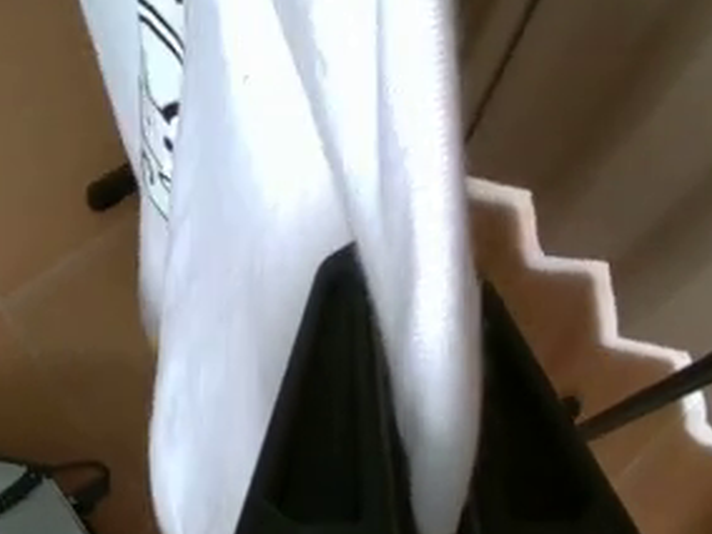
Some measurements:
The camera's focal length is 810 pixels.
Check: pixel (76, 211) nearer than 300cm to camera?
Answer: Yes.
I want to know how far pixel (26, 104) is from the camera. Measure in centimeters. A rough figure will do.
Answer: Around 130cm.
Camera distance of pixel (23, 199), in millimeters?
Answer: It's about 1242mm away.
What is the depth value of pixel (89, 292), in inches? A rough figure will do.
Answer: It's about 48in away.
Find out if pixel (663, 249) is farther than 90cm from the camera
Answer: Yes.
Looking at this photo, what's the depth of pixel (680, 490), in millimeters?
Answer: Depth: 1237mm.
